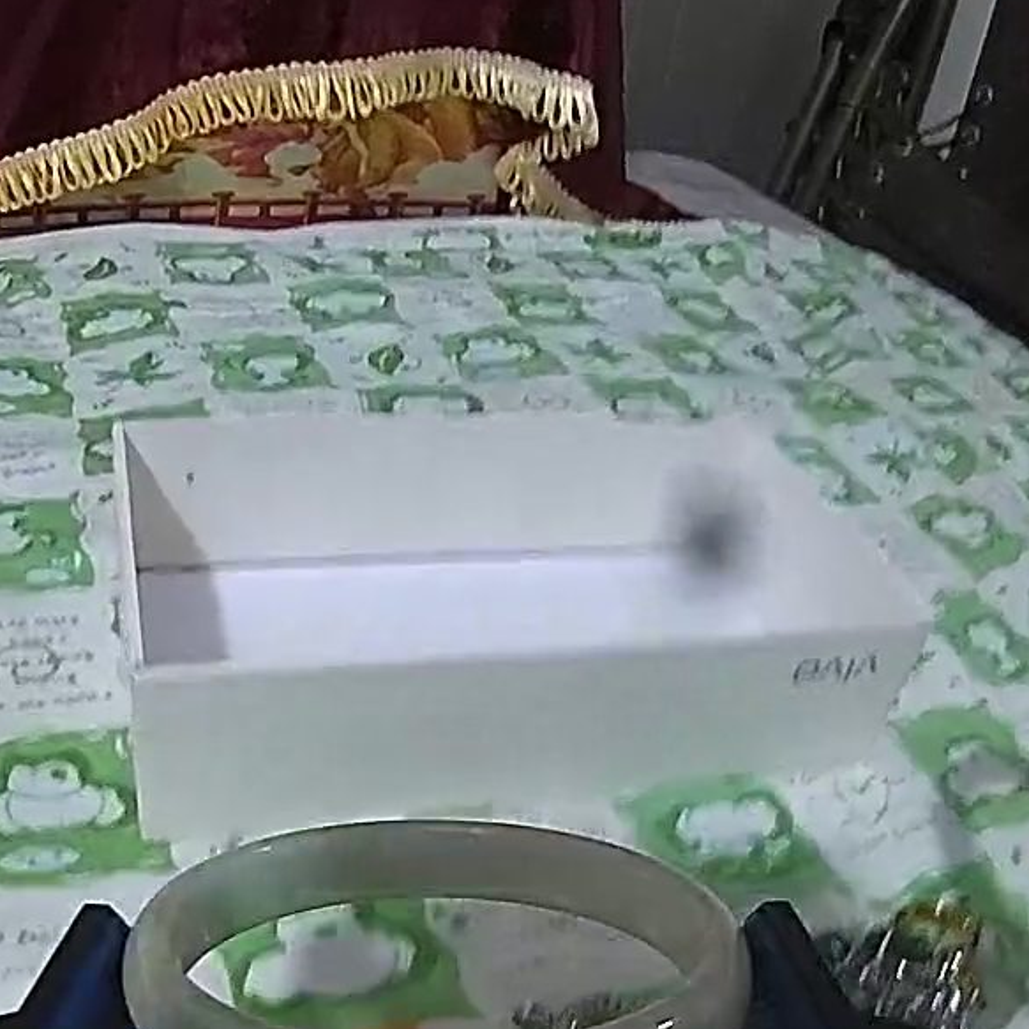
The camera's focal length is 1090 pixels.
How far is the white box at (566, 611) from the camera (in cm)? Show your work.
Physical size: about 20.2 cm
Edge pixels: (126, 632), (934, 595)
Apparent size = sqrt((934 - 126)^2 + (632 - 595)^2) = 809 px
Depth = focal length * physical size / apparent size = 1090 * 20.2 / 809 = 27.2 cm
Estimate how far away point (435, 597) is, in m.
0.293
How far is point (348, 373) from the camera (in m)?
0.388
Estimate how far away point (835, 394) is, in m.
0.445
